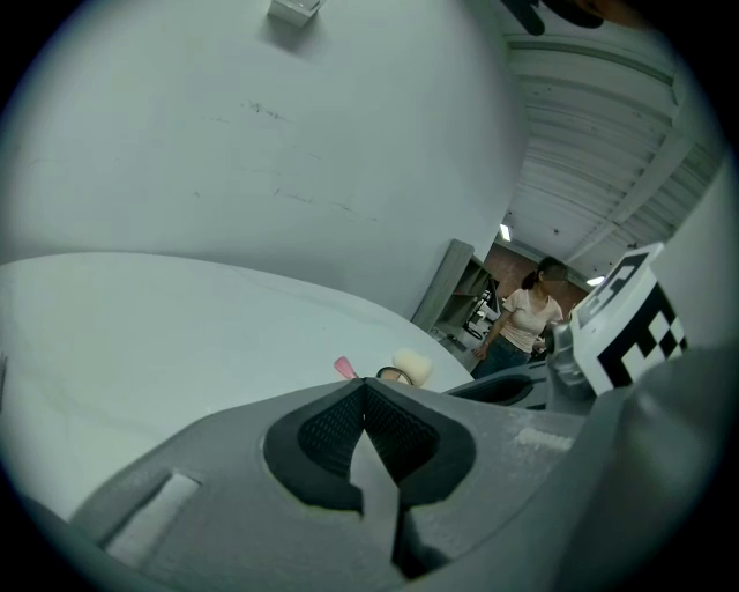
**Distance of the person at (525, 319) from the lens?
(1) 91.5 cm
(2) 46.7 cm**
1

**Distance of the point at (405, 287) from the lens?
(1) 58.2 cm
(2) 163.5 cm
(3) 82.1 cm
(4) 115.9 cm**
3

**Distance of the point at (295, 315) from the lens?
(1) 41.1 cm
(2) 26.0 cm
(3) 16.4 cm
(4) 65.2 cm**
2

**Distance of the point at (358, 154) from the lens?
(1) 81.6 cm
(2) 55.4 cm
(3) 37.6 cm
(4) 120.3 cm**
3

